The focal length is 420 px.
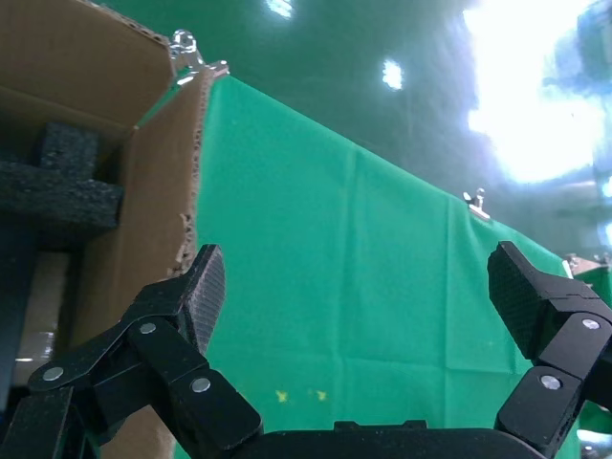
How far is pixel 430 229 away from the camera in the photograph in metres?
0.756

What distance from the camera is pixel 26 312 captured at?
15.49 inches

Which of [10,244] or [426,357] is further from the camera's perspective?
[426,357]

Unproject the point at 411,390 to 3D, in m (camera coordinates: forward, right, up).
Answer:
(0.690, 0.179, -0.273)

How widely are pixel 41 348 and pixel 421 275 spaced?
1.841 feet

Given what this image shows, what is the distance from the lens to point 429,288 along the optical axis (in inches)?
29.24

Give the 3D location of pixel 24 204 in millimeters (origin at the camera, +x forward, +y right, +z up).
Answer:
(322, -210, 19)

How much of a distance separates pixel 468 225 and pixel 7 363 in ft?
2.488

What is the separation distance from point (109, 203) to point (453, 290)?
63.6 centimetres

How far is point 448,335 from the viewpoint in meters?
0.763

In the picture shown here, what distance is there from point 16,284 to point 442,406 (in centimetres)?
67.5

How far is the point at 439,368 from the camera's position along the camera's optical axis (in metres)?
0.741

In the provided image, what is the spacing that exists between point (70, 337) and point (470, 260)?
70.4 cm

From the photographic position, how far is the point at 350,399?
60.6cm

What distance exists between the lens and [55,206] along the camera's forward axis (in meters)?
0.334

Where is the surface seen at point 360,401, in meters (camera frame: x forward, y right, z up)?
(0.617, 0.083, -0.258)

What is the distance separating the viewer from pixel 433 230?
0.761 metres

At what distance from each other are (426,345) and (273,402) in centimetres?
32.0

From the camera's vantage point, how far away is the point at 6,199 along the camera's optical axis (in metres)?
0.316
